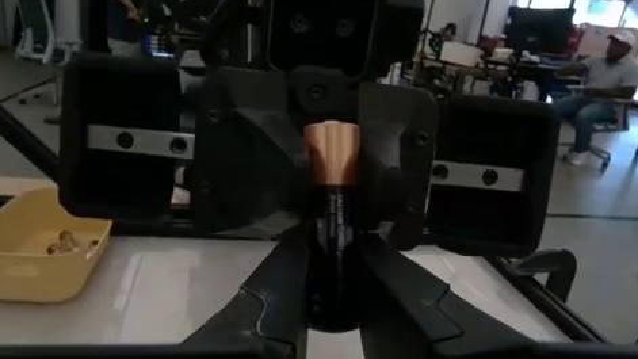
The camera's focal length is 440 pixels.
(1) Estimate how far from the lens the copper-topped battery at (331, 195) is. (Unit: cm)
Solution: 10.2 cm
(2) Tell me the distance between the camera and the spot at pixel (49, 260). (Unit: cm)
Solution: 38.1 cm
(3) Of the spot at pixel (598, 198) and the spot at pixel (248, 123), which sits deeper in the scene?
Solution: the spot at pixel (598, 198)
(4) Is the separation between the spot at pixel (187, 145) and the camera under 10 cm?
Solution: no
